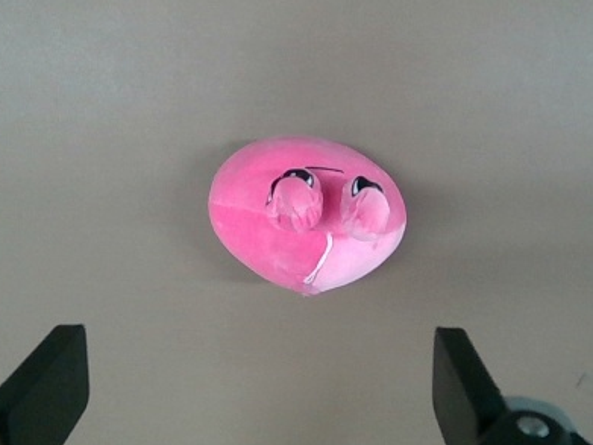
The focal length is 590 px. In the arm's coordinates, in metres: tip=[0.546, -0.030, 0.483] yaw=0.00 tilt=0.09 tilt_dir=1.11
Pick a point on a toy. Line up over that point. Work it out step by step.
Toy: at (304, 208)
Going straight down, the gripper lands at: (269, 215)
Offset right in the picture: about 0.027 m
Offset up in the picture: about 0.007 m
Picture right, in the arm's axes = (cos(yaw), sin(yaw)) = (cos(0.00), sin(0.00)) = (1.000, 0.000)
Picture up, in the arm's axes = (-sin(yaw), cos(yaw)) = (0.000, 1.000)
Move = offset right * picture right + offset up * picture up = 0.027 * (1.000, 0.000) + 0.007 * (0.000, 1.000) = (0.027, 0.007) m
Target = tip + move = (0.546, -0.030) + (0.027, 0.007) = (0.573, -0.023) m
Length of the move = sqrt(0.027^2 + 0.007^2) = 0.028 m
Lined up to begin with (within 0.02 m)? 0.028 >= 0.02, so no
